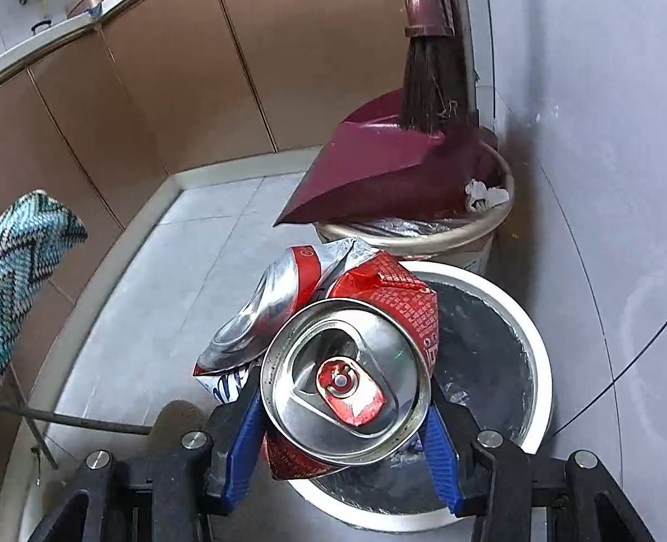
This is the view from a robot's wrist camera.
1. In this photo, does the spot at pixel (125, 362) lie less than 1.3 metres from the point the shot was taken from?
yes
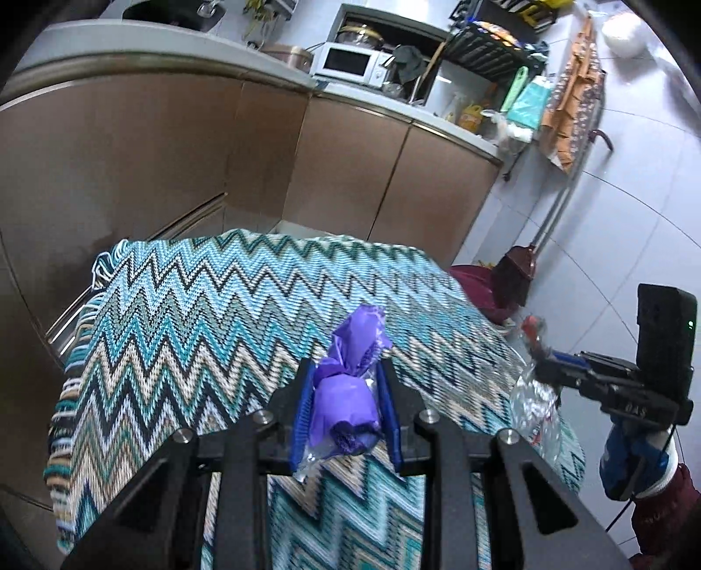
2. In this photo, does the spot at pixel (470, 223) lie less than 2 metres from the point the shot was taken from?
yes
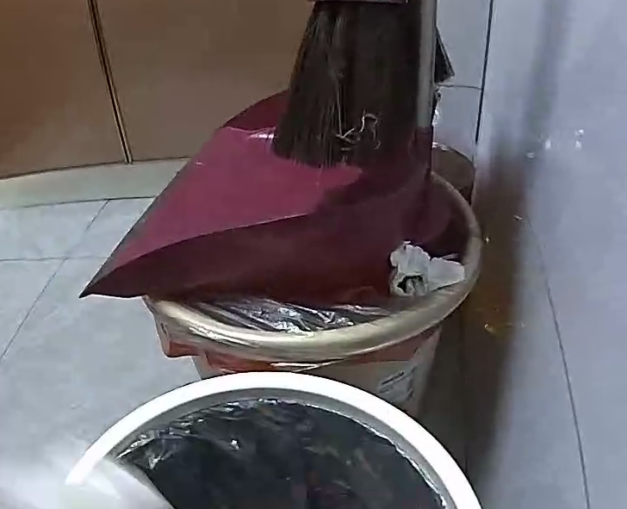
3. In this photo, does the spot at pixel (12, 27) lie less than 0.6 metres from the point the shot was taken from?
no
